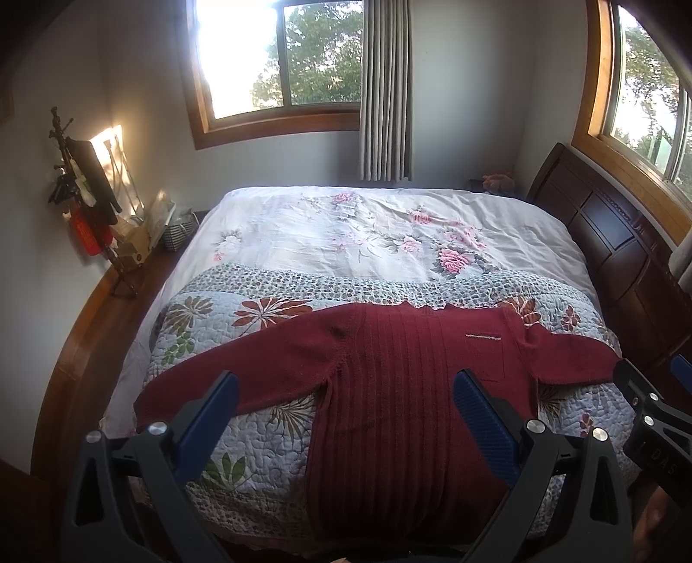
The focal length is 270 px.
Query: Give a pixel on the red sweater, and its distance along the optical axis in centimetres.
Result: x=414, y=389, 42 centimetres
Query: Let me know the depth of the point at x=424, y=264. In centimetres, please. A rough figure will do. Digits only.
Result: 97
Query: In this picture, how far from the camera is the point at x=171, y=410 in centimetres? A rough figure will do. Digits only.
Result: 38
